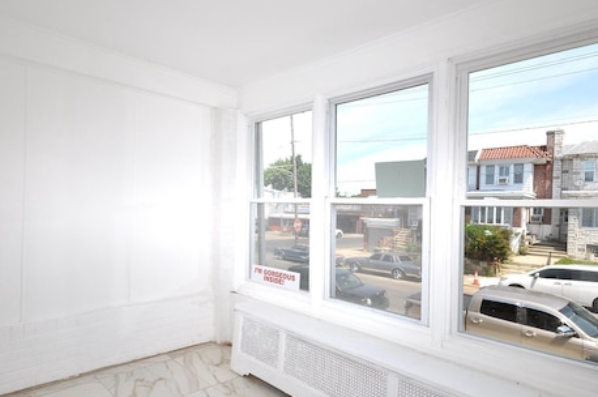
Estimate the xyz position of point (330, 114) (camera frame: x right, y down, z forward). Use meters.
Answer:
(0.28, -0.76, 3.48)

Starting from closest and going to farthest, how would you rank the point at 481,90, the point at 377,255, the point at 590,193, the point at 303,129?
the point at 590,193, the point at 481,90, the point at 377,255, the point at 303,129

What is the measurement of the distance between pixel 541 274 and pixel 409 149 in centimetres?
120

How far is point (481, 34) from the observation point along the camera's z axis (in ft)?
8.37

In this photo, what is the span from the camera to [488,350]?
7.97 ft

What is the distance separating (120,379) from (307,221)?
7.19ft

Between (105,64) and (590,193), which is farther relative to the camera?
(105,64)

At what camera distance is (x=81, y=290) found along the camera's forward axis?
318cm

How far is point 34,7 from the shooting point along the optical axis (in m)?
2.53

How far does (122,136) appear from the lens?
136 inches

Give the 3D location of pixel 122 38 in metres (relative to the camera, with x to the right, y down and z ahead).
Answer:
(-1.44, -1.30, 3.01)

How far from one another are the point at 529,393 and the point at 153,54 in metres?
3.68

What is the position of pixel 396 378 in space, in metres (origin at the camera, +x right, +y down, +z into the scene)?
(0.60, 1.12, 2.39)

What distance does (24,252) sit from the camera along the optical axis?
2838 mm

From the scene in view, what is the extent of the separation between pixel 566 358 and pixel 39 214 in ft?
12.3

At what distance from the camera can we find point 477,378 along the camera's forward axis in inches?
91.2

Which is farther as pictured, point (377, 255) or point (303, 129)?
point (303, 129)

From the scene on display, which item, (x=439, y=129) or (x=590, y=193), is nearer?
(x=590, y=193)

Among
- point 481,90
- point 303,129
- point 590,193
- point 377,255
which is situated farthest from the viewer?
point 303,129

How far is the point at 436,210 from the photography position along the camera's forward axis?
2692 millimetres

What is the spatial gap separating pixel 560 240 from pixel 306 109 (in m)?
2.32

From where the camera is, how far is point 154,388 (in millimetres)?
3040

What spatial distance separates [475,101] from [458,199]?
665 mm
